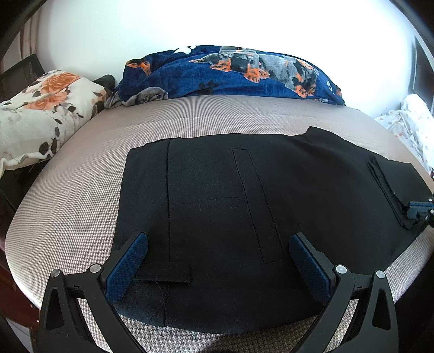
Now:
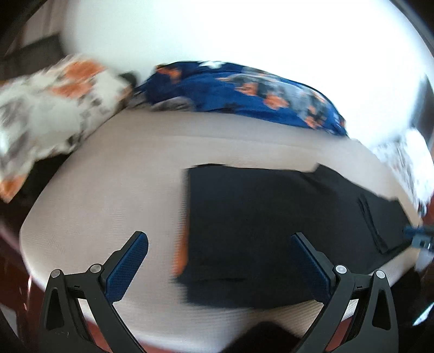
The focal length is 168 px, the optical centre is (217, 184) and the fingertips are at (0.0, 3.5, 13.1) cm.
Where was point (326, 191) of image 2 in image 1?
[326, 156]
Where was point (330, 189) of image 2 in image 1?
[330, 152]
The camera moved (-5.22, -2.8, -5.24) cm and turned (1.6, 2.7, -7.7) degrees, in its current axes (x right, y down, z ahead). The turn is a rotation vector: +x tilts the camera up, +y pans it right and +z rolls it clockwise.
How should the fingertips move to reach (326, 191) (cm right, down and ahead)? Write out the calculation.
Match in image 1: (326, 156)
Lens distortion: too large to triangulate
Estimated depth ≈ 25.4 cm
Right of the camera ≈ 19.7 cm
Down from the camera ≈ 1.4 cm
Offset = (right, down, depth) − fingertips = (19.7, 1.4, 25.4) − (0.0, 3.5, 13.1) = (19.7, -2.1, 12.3) cm
Would the fingertips close on that exact spot? no
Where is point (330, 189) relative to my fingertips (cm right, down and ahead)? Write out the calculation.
Match in image 1: (330, 152)
Lens distortion: too large to triangulate
Estimated depth ≈ 26.0 cm
Right of the camera ≈ 21.0 cm
Down from the camera ≈ 0.9 cm
Offset = (right, down, depth) − fingertips = (21.0, 0.9, 26.0) − (0.0, 3.5, 13.1) = (21.0, -2.6, 12.9) cm
Would the fingertips close on that exact spot? no
